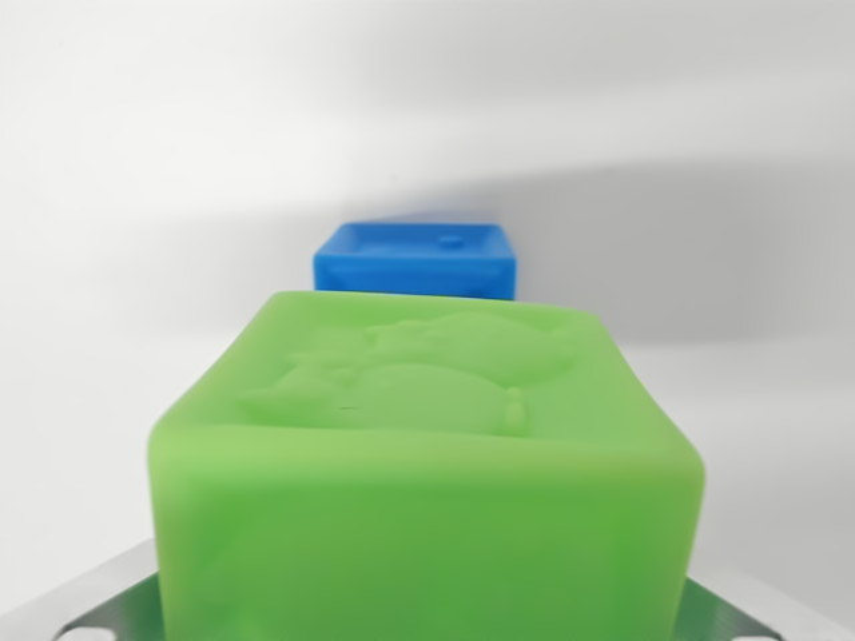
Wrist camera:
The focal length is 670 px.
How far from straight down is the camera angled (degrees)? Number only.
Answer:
17
